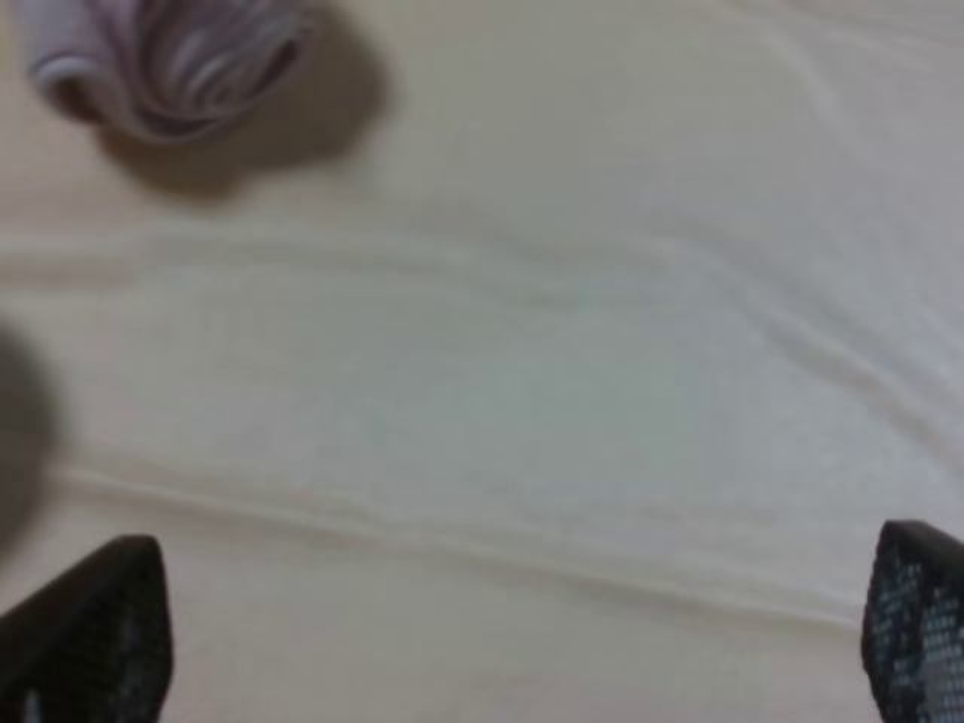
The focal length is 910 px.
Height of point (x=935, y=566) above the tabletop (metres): 0.241
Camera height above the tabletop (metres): 0.336
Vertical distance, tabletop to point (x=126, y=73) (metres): 0.056
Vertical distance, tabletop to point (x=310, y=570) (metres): 0.000
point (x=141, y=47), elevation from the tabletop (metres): 0.061
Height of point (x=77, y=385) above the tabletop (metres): 0.000
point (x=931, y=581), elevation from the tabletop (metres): 0.240
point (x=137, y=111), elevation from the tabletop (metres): 0.037
